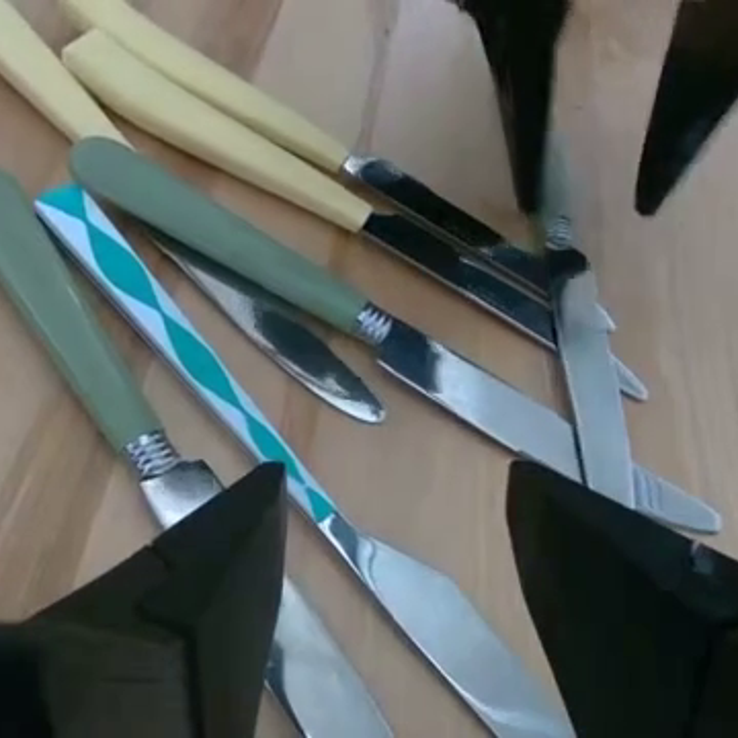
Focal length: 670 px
Input: Someone sees this photo reflected in a mirror. Which half, left or right, should they look at to find the ribbed silver ferrule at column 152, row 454?
Output: right
Input: Sweeping a ruler's edge top-to-bottom across the picture, which object does it meet first, the green-handled knife at column 312, row 679 or the ribbed silver ferrule?
Output: the ribbed silver ferrule
Input: Sweeping a ruler's edge top-to-bottom across the picture, which object does it meet first, the green-handled knife at column 312, row 679 or the ribbed silver ferrule?
Output: the ribbed silver ferrule
Input: Of two statements, 'the ribbed silver ferrule is left of the centre' and 'the ribbed silver ferrule is right of the centre', which is false, the second or the first?
Output: the second
